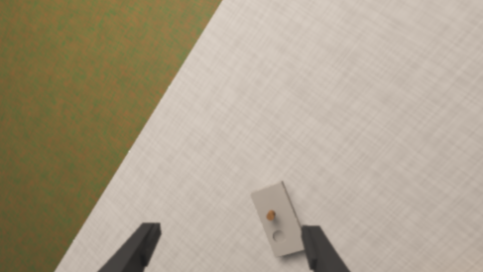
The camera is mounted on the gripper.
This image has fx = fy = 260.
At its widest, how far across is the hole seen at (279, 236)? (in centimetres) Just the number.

1.5

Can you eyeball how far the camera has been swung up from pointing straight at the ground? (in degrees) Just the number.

16

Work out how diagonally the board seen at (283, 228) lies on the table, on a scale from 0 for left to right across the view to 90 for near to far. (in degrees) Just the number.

67

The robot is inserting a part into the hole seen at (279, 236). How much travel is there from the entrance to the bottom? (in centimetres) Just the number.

0.4

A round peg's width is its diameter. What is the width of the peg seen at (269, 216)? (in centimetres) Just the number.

0.8

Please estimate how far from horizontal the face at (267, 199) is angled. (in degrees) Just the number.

0

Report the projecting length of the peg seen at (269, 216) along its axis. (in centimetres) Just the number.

1.3

